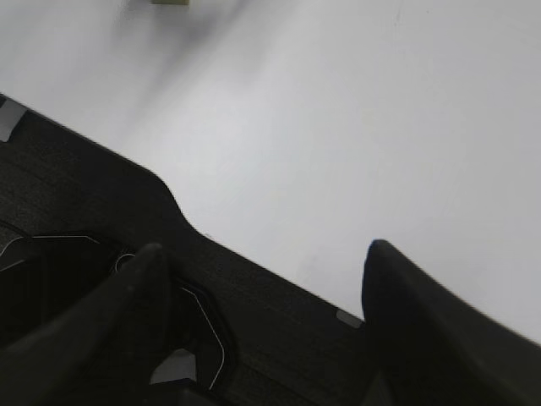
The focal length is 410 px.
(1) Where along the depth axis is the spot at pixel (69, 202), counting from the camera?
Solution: approx. 98.0 centimeters
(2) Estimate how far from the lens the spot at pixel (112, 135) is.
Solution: approx. 31.4 centimeters
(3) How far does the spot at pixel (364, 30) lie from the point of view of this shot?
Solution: approx. 33.8 centimeters
